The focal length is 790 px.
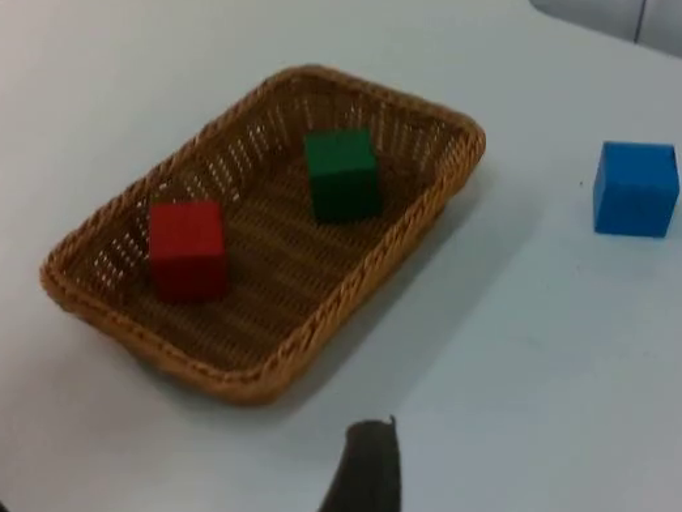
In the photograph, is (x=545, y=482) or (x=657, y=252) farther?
(x=657, y=252)

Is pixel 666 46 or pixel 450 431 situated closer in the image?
pixel 450 431

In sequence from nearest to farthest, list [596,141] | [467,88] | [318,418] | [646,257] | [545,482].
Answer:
[545,482] → [318,418] → [646,257] → [596,141] → [467,88]

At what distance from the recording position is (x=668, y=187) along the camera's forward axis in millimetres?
550

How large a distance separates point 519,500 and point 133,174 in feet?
1.359

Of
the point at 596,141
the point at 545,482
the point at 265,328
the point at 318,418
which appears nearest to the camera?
the point at 545,482

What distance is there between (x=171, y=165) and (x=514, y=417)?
0.299 m

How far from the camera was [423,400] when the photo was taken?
0.498 m

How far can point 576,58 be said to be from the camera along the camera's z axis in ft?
2.491

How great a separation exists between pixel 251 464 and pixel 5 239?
0.295m

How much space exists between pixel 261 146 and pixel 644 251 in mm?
302

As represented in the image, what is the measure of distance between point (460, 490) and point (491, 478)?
20 mm

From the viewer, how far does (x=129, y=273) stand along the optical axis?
0.568m

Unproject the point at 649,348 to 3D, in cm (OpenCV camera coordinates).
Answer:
(19.8, 5.9, 51.6)

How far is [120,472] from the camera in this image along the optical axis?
0.477 meters

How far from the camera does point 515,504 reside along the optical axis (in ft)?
1.462

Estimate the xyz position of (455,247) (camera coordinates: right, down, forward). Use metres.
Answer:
(0.085, -0.006, 0.591)

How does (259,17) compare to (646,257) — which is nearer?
(646,257)

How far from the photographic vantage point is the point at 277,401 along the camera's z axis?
50.4cm

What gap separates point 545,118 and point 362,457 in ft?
2.084

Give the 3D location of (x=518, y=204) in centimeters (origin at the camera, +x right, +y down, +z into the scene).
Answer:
(13.7, -4.0, 61.9)

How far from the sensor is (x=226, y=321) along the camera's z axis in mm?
543

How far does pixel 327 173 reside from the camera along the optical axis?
56.7cm
